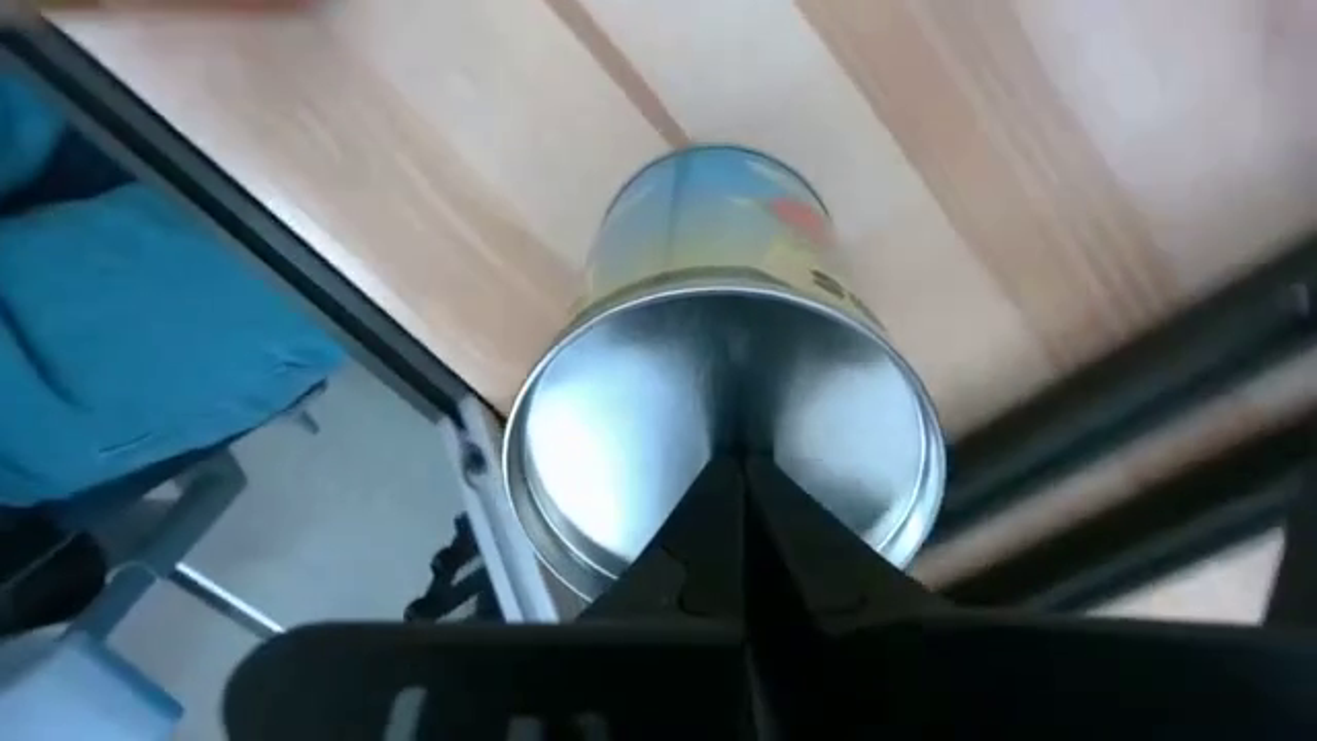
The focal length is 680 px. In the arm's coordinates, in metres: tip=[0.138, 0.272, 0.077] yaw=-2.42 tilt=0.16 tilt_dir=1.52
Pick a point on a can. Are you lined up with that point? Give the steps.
Can: pixel (721, 353)
Where the gripper would land: (742, 299)
Error right in the image ≈ -0.003 m
Error up in the image ≈ 0.021 m (measured in the arm's xy plane; from this camera angle, the point appears below the landing spot)
Image right, in the arm's axes = (cos(yaw), sin(yaw)) = (cos(-2.42), sin(-2.42)) = (-0.751, -0.661)
Image up, in the arm's axes = (-sin(yaw), cos(yaw)) = (0.661, -0.751)
Move = error right * image right + error up * image up = -0.003 * (-0.751, -0.661) + 0.021 * (0.661, -0.751) = (0.016, -0.014) m
New position = tip + move = (0.138, 0.272) + (0.016, -0.014) = (0.154, 0.258) m
Distance to move = sqrt(0.016^2 + (-0.014)^2) = 0.021 m
Lined up (within 0.02 m)? 0.021 >= 0.02, so no
